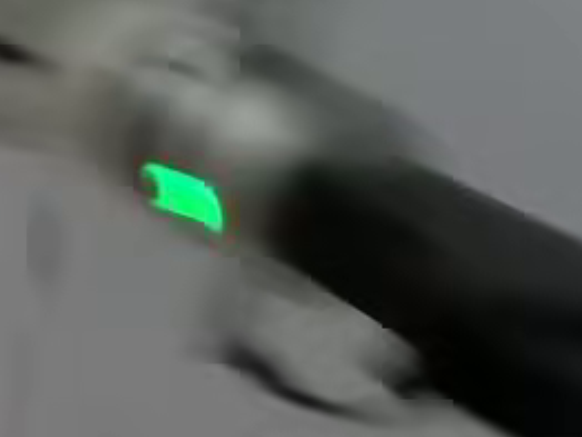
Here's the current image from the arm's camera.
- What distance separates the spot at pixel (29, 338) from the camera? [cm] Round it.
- 80 cm.
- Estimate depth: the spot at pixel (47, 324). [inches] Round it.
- 32 in.
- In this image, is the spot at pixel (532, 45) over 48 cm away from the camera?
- Yep.
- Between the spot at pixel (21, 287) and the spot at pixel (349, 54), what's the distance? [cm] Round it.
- 24 cm.
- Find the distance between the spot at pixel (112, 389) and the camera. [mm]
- 824 mm.
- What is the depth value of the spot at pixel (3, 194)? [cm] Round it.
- 78 cm.
